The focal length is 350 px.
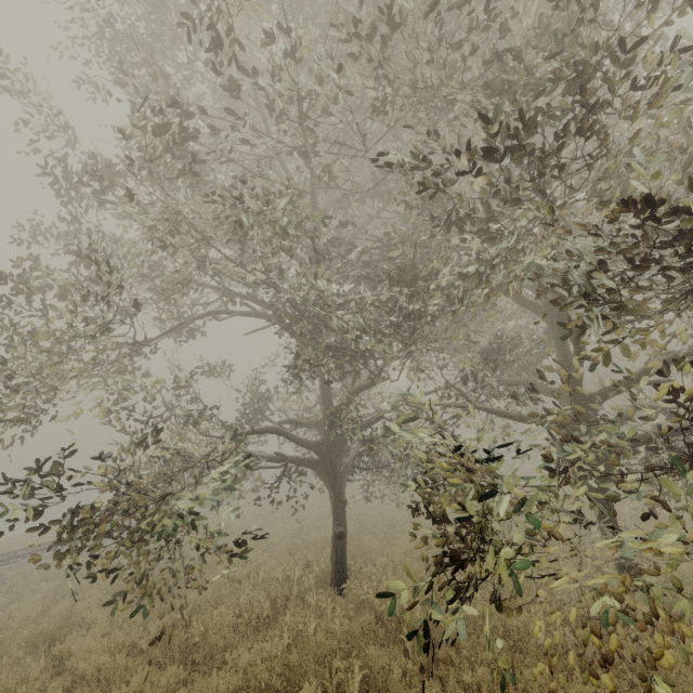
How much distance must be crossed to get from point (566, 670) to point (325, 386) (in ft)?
23.2

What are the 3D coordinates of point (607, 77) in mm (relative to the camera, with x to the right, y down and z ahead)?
(2401, -2471, 3182)

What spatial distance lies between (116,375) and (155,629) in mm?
5354

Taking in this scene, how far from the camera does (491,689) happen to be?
4172 mm

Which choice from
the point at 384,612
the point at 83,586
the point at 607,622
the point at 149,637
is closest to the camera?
the point at 607,622

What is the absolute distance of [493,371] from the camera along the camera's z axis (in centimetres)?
813

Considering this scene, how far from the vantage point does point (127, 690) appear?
4.79 m

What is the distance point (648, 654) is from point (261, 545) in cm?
1315

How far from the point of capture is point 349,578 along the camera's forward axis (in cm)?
825

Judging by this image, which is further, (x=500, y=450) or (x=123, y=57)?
(x=123, y=57)

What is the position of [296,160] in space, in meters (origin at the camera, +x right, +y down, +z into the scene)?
(-1.71, -6.29, 11.73)

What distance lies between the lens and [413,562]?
9539 mm

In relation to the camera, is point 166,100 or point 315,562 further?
point 315,562

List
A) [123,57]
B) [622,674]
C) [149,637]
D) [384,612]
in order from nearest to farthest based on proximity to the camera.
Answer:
[622,674]
[384,612]
[149,637]
[123,57]

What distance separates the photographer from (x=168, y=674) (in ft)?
16.5

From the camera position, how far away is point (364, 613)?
6637 mm

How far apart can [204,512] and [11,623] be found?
20951 millimetres

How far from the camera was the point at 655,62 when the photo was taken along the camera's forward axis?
292 cm

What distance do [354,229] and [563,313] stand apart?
17.9ft

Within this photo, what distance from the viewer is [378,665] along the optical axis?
480cm

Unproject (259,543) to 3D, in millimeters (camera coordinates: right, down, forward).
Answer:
(-3650, 8229, 14508)
